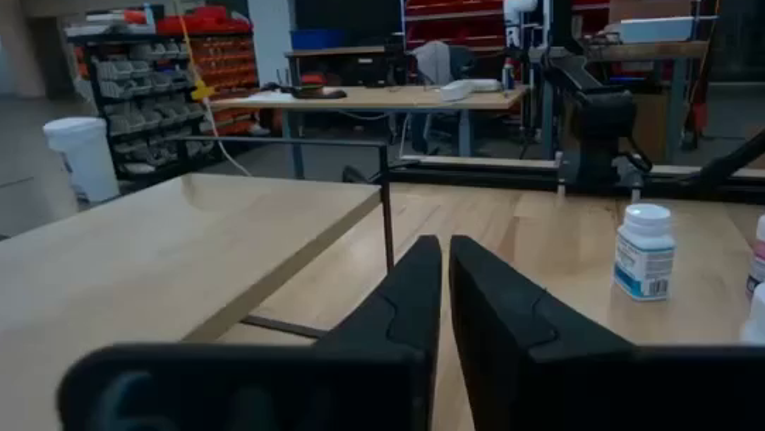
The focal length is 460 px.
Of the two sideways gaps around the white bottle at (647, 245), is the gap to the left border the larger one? yes
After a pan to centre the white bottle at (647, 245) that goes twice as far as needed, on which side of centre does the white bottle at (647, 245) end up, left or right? left
